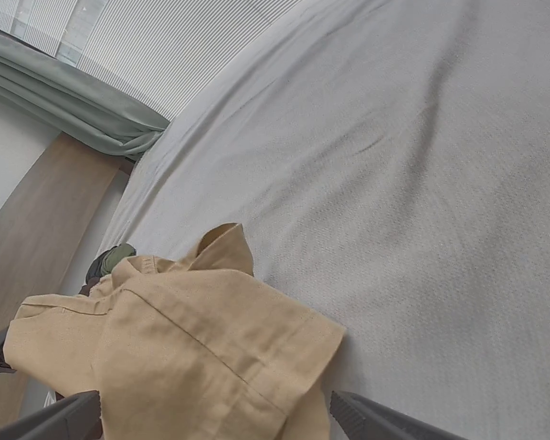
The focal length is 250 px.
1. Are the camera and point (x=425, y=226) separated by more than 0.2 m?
no
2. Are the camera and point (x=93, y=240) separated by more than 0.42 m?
yes
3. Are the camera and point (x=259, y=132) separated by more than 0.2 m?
yes
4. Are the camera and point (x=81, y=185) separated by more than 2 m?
no
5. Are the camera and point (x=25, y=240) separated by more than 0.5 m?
yes
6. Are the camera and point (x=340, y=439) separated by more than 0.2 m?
no
